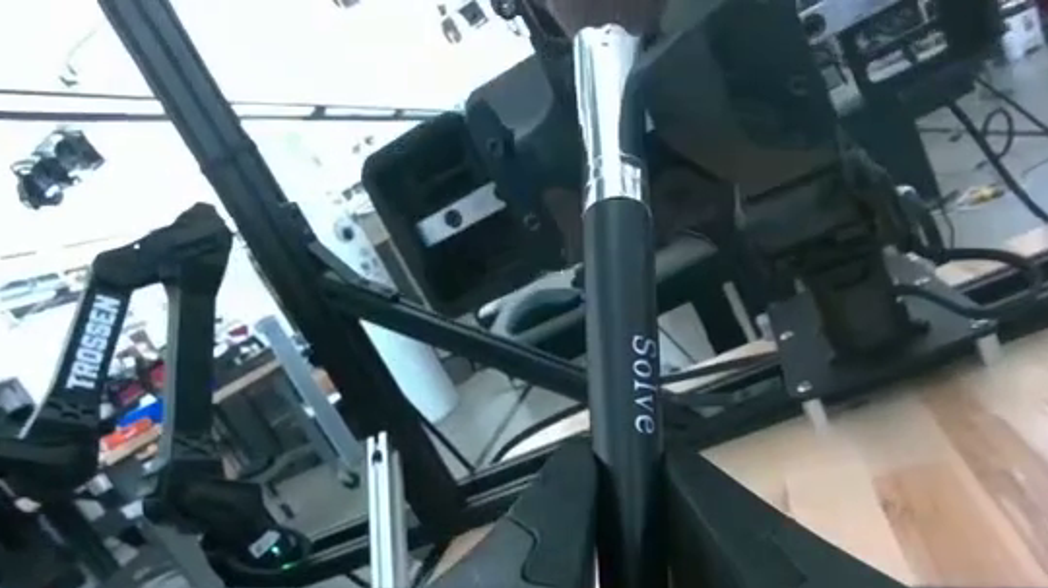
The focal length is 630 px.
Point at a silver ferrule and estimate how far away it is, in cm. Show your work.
Pixel: (608, 57)
Endpoints: (579, 118), (643, 114)
Span in pixels = √((643 − 579)² + (118 − 114)²) = 64 px
True span ≈ 1.3 cm
Depth = focal length × true span / span in pixels = 630 × 1.3 / 64 = 12.8 cm
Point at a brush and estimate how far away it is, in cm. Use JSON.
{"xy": [625, 292], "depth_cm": 11.4}
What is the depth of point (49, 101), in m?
3.30
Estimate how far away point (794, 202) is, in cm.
37.4
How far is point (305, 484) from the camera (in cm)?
413.2
